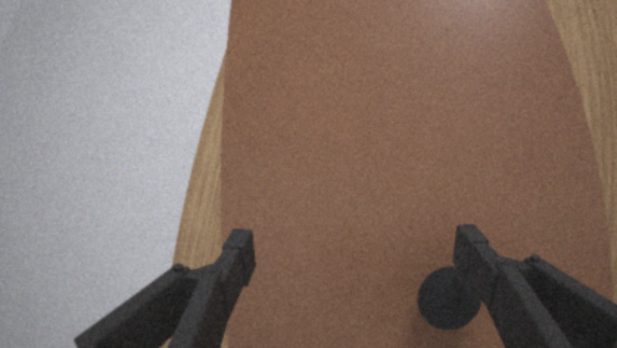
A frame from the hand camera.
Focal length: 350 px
- the ball at 448,300 → the spot at pixel 577,246 length: 10.3 cm.
- lens-to-ball at 448,300 distance: 17.6 cm.
- the spot at pixel 86,70 depth value: 181.1 cm.
- the spot at pixel 329,159 to the spot at pixel 421,22 straight line: 13.1 cm.
- the spot at pixel 392,314 z-depth: 22.2 cm.
- depth reading for the spot at pixel 421,22: 25.1 cm.
